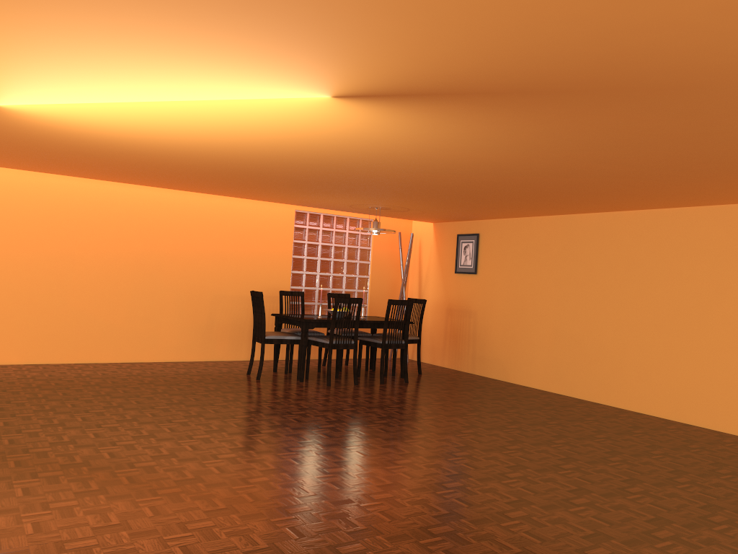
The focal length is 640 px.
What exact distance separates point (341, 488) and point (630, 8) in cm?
227

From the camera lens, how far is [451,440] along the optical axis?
4011 millimetres

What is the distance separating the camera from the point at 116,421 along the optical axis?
13.0ft

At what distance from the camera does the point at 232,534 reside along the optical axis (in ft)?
7.78

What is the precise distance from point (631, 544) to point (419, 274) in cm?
562

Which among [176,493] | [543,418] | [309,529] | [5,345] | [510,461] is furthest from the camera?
[5,345]

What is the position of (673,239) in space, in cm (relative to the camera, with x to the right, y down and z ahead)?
(248, -30, 520)

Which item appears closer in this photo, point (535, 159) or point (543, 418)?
point (535, 159)

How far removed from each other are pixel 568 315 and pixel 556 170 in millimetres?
2466

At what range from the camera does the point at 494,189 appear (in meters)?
4.83

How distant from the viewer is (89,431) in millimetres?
3691

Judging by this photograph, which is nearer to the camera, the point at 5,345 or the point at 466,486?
the point at 466,486

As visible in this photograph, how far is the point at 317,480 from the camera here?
3.06 metres

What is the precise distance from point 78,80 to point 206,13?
3.46 ft

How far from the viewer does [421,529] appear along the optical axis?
8.32 ft

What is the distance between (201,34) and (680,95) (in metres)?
1.70

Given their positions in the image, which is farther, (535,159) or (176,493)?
(535,159)

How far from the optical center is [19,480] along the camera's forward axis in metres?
2.80

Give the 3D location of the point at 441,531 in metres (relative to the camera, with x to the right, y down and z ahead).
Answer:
(0.29, 1.00, 2.52)

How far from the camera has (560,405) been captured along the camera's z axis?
215 inches

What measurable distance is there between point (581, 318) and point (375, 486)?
3539 millimetres

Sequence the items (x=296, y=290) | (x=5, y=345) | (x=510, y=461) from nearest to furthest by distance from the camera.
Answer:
(x=510, y=461)
(x=5, y=345)
(x=296, y=290)

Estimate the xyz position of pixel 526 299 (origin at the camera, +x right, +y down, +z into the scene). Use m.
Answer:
(1.60, 0.23, 6.50)
